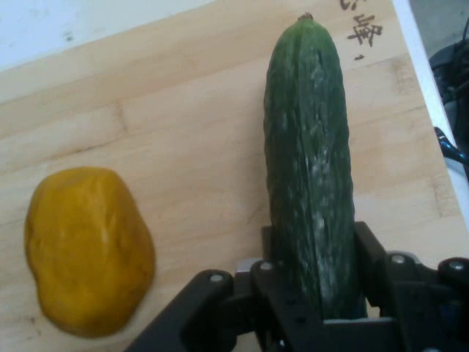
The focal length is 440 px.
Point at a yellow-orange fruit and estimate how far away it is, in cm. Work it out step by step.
Position in the image: (88, 249)
Edge pixels: (65, 169), (114, 332)
Size in the image = sqrt((114 - 65)^2 + (332 - 169)^2) = 170 px
Actual size: about 9.1 cm
Depth = focal length * actual size / size in the image = 440 * 9.1 / 170 = 23.6 cm
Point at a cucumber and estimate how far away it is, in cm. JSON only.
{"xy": [311, 169], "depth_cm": 16.5}
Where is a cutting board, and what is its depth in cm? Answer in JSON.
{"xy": [198, 147], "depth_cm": 27.3}
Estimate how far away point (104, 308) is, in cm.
22.2
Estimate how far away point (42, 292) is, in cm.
22.4
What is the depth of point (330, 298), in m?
0.15
